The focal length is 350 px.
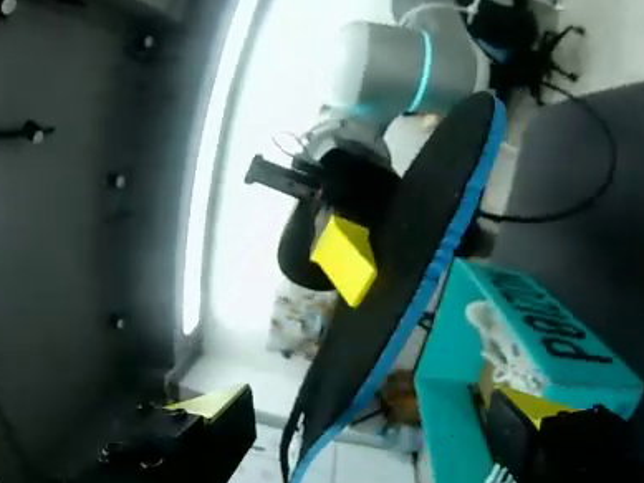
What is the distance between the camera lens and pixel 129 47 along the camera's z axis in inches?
91.99

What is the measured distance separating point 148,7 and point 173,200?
1721 millimetres

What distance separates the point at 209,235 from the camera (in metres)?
3.425

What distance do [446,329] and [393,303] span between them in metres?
0.619

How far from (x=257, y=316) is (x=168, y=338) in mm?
1006

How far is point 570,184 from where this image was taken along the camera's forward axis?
507mm

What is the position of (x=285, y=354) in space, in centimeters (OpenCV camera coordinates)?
(-41.5, 121.1, 362.4)

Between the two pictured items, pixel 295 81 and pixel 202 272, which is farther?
pixel 202 272

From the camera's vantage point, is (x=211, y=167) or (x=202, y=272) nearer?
(x=211, y=167)

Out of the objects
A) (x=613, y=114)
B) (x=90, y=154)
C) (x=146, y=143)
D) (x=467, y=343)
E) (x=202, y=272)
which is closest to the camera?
(x=613, y=114)

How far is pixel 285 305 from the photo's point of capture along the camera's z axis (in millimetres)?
3472

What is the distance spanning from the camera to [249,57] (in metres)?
2.925

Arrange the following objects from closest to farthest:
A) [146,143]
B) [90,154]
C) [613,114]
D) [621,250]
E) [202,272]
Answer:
[621,250] < [613,114] < [90,154] < [146,143] < [202,272]

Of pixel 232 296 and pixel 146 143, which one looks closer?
pixel 146 143

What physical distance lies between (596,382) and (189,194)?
2.974 metres

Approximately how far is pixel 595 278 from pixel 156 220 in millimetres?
3337

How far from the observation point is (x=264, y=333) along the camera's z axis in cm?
361.7

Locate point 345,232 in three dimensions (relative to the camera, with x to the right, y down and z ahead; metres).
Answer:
(0.011, -0.004, 0.161)

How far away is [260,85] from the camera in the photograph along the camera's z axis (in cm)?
298.3

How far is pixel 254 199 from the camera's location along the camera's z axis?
128.07 inches

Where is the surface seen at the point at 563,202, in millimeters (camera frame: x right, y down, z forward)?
(432, -77, 521)

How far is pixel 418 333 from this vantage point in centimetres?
335.7

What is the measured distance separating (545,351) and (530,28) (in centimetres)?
214.8
